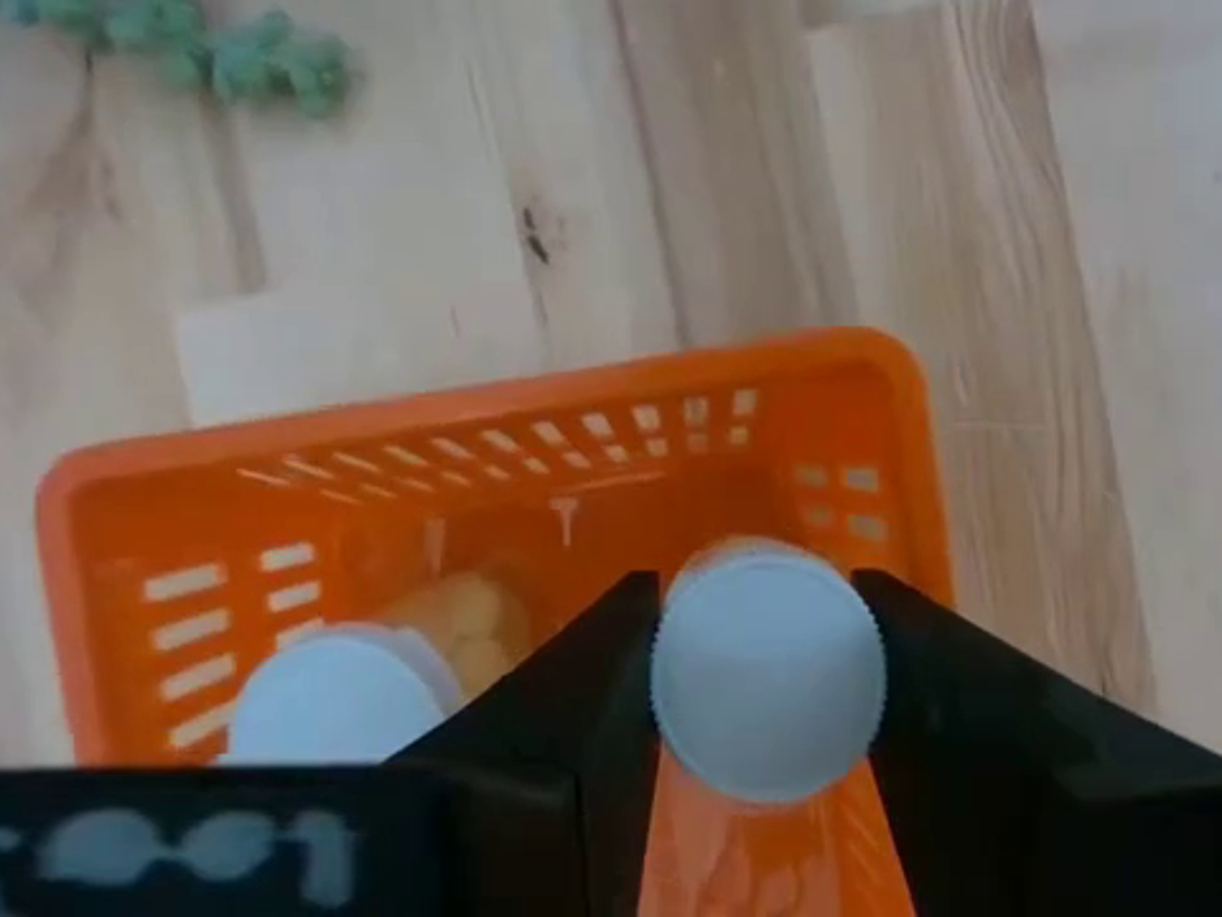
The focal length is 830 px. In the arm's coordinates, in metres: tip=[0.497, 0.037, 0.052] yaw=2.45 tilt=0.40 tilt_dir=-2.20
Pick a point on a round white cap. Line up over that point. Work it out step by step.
Round white cap: pixel (762, 668)
Spot straight below the gripper: (766, 610)
Error right in the picture ≈ -0.002 m
Error up in the picture ≈ -0.003 m
Picture right, in the arm's axes = (cos(yaw), sin(yaw)) = (cos(2.45), sin(2.45)) = (-0.770, 0.638)
Picture up, in the arm's axes = (-sin(yaw), cos(yaw)) = (-0.638, -0.770)
Move = error right × picture right + error up × picture up = -0.002 × (-0.770, 0.638) + (-0.003) × (-0.638, -0.770) = (0.003, 0.001) m
Target = tip + move = (0.497, 0.037) + (0.003, 0.001) = (0.500, 0.038) m
Distance to move = √(0.003² + 0.001²) = 0.003 m
Lined up already (within 0.02 m)? 0.003 < 0.02, so yes
